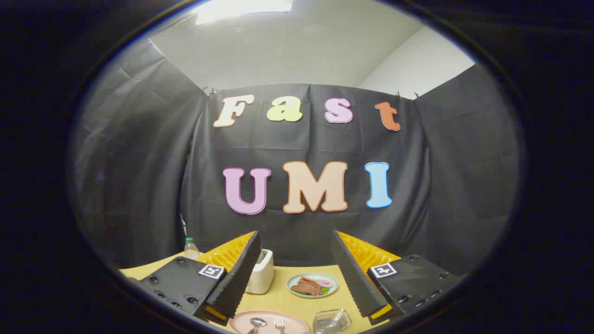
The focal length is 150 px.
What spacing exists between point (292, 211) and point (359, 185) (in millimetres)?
408

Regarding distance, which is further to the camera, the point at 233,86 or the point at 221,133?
the point at 233,86

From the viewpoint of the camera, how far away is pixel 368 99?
0.934 meters

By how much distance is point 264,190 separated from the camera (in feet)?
2.662

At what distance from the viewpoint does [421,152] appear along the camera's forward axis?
0.803 m

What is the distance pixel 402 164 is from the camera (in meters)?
0.828

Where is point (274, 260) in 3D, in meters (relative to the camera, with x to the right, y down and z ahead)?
(-0.148, 0.577, 0.729)

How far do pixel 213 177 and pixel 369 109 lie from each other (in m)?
1.165

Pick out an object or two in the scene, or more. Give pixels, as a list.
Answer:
- fork [280,324]
- spoon [256,323]

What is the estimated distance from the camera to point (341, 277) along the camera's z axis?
51.2 cm

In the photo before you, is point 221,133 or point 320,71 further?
point 320,71

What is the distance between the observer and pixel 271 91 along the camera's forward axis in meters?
0.965

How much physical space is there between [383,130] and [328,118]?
1.250ft

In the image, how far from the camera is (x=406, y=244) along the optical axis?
0.724 meters

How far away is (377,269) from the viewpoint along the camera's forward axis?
0.201 feet

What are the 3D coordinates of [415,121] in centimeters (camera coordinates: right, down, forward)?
(88.8, -45.3, 85.4)

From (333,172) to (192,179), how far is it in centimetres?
87.6

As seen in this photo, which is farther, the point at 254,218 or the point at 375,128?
the point at 375,128
